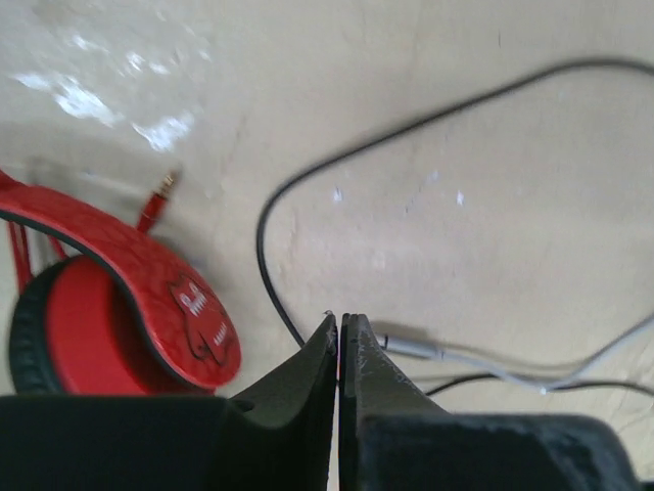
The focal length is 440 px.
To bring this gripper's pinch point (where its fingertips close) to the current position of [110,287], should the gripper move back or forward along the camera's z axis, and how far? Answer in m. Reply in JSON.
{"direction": "forward", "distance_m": 0.033}

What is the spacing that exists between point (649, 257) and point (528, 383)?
0.121 m

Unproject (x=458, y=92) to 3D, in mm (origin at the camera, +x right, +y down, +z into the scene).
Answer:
(70, -81, 227)

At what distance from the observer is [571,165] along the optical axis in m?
0.250

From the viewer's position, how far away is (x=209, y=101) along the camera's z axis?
0.698ft

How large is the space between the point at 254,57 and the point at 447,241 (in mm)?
142

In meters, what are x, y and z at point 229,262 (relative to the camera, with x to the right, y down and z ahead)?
(-0.051, 0.009, 0.239)

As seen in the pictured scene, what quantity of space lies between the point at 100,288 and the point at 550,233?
24.4 centimetres

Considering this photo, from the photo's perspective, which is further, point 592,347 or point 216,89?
point 592,347

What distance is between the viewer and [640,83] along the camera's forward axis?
240 millimetres

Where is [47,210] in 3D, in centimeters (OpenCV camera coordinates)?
(-10.4, -1.3, 17.5)

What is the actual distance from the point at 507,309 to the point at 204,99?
21.6cm

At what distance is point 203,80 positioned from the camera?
0.687ft

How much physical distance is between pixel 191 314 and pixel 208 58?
115mm

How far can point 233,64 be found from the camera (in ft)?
0.685

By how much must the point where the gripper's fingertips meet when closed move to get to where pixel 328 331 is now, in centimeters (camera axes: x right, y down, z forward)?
(-0.7, 0.0, -1.5)

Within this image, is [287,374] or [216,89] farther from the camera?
[216,89]

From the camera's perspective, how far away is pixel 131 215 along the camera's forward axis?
8.83 inches

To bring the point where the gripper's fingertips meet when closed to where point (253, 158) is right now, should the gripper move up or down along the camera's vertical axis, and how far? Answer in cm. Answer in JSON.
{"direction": "up", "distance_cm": 7.0}

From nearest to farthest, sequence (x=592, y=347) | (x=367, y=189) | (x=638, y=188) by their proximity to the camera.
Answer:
(x=367, y=189), (x=638, y=188), (x=592, y=347)

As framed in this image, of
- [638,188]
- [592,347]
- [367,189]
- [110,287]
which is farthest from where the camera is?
[592,347]

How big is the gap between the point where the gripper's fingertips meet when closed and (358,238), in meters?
0.102

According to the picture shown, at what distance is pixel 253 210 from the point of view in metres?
0.232

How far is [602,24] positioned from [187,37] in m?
0.216

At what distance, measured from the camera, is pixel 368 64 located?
217 millimetres

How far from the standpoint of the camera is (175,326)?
0.568ft

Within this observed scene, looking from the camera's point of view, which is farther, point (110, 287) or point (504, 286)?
point (504, 286)
